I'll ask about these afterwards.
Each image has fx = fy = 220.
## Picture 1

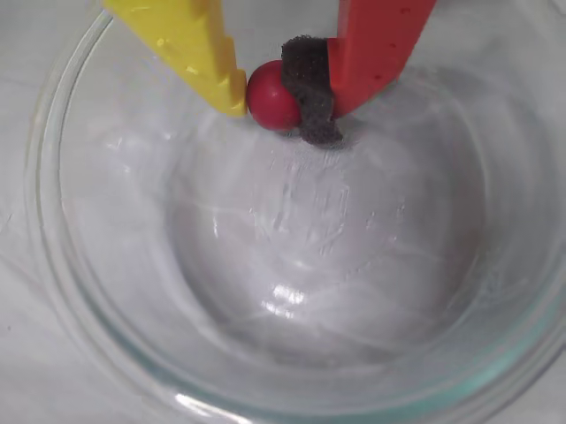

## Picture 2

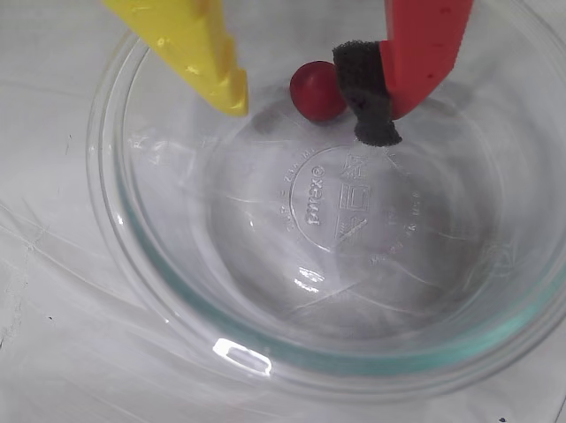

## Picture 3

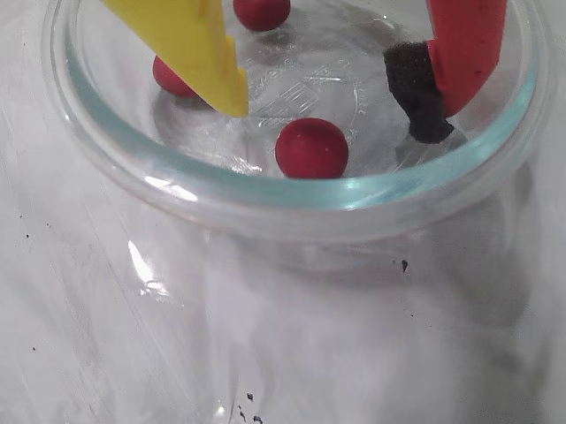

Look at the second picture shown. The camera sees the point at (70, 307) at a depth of 4.7 inches.
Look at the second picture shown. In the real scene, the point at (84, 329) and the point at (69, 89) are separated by 5.5 inches, point to point.
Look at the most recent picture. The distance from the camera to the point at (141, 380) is 4.1 inches.
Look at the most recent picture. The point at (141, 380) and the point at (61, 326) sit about 2.1 inches from each other.
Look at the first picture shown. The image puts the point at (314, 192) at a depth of 4.1 inches.
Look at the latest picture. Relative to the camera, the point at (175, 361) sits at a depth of 4.1 inches.
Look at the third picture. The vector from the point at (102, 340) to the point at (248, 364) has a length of 3.0 inches.
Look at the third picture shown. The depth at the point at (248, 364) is 4.1 inches.
